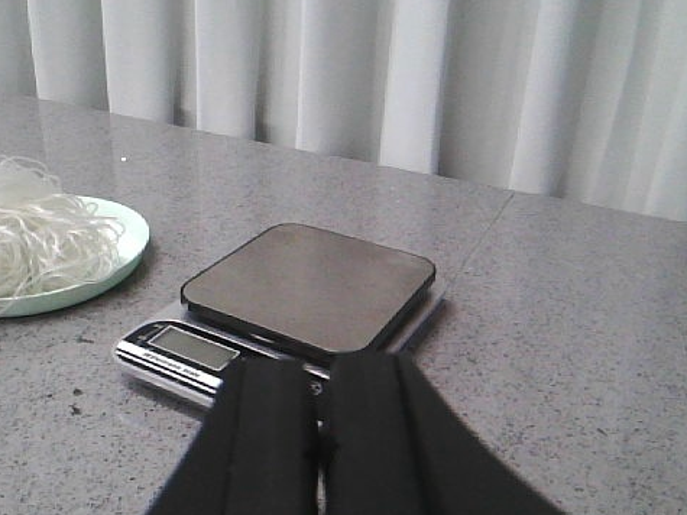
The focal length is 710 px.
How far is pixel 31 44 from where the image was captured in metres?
1.021

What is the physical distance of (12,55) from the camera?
1.032 m

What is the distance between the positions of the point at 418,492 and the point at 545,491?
32.3 cm

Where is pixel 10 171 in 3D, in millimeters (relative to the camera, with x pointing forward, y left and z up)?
(525, 251, 65)

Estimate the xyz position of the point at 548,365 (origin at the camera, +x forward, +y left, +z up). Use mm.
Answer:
(475, -132, -69)

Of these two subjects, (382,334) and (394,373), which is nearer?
(394,373)

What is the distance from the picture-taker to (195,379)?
400 millimetres

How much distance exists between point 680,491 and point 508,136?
45.9 cm

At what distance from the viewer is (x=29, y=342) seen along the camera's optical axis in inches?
18.09

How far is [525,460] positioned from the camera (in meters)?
0.394

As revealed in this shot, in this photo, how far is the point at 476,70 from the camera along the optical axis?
29.95 inches

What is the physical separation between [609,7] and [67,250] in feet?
1.771

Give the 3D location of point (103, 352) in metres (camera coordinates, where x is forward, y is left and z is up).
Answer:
(0.454, 0.154, -0.061)

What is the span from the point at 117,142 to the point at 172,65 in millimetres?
145

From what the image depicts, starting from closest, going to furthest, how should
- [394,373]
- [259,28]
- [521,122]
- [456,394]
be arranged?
1. [394,373]
2. [456,394]
3. [521,122]
4. [259,28]

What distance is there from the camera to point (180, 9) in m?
0.878

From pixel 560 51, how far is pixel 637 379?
36.0 cm

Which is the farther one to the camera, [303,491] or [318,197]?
[318,197]

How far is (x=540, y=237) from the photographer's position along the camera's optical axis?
0.657m

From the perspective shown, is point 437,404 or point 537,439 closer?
point 437,404

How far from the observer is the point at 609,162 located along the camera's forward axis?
745 millimetres

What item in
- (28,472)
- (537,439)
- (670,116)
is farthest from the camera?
(670,116)

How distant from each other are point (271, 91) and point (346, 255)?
427mm
